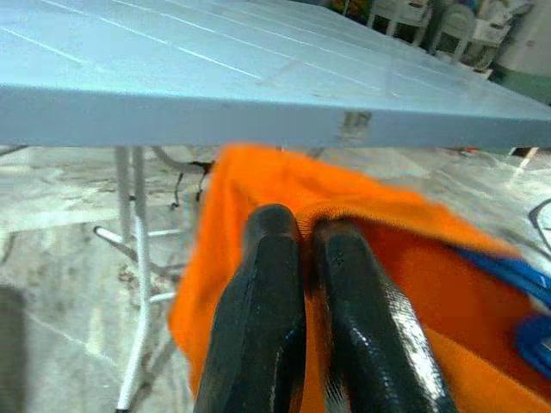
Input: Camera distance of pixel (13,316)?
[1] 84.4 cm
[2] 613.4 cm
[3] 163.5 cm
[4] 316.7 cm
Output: 1
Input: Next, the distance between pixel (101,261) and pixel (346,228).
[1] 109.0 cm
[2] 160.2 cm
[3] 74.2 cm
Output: 1
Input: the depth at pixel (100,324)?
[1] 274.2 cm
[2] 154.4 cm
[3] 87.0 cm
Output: 3
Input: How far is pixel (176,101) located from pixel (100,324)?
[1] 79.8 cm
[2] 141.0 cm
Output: 1
